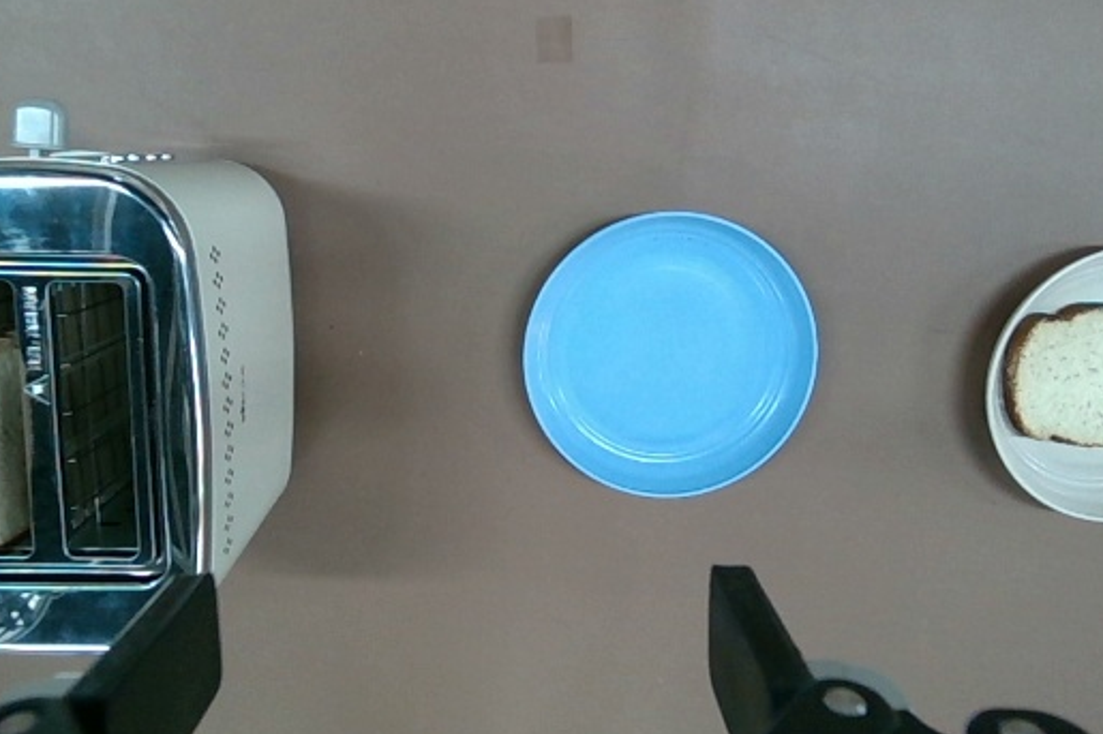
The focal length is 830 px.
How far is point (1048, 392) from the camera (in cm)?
56.8
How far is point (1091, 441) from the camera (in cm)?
57.4
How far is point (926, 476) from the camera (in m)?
0.60
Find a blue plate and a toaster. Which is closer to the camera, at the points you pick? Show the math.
Blue plate: pixel (671, 334), depth ≈ 57.2 cm
Toaster: pixel (138, 277), depth ≈ 38.5 cm
Depths: 38.5 < 57.2
Closer: toaster
